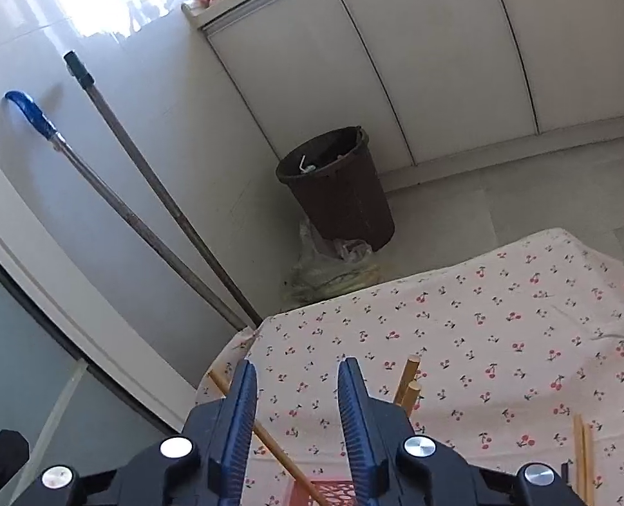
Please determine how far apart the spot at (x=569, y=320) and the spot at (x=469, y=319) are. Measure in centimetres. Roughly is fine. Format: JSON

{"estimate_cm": 12}

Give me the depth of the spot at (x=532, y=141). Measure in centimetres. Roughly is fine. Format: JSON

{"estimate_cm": 101}

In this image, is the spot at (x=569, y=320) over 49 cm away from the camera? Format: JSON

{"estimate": false}

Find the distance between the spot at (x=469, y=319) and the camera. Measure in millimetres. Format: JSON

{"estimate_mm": 436}

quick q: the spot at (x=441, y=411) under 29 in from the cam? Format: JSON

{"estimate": true}

